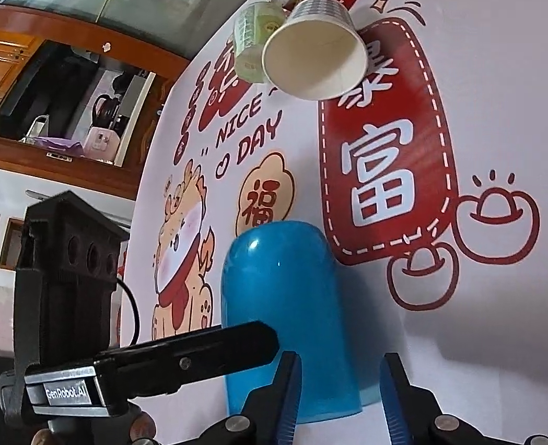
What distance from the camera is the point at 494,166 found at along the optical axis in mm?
127

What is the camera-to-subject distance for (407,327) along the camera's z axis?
0.462 ft

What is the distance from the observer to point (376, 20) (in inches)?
9.19

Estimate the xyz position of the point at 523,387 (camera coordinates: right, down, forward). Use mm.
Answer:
(99, 64, 87)

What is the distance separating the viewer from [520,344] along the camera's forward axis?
0.311ft

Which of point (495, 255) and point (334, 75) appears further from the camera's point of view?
point (334, 75)

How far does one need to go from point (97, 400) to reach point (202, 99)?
533mm

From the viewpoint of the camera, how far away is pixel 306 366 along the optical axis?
137mm

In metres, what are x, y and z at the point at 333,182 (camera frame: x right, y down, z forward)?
(0.039, -0.027, 0.212)

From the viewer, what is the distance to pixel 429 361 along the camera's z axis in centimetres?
12.6

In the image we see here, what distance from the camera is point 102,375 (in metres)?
0.097

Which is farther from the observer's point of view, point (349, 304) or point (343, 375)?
point (349, 304)

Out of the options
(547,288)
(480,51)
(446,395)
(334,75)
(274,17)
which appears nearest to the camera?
(547,288)

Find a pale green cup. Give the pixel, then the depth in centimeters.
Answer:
(252,39), 29.4 centimeters

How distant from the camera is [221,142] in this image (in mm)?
394

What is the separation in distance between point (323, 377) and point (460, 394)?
0.213 ft

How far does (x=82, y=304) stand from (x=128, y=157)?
1.592 meters

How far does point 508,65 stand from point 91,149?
1789mm
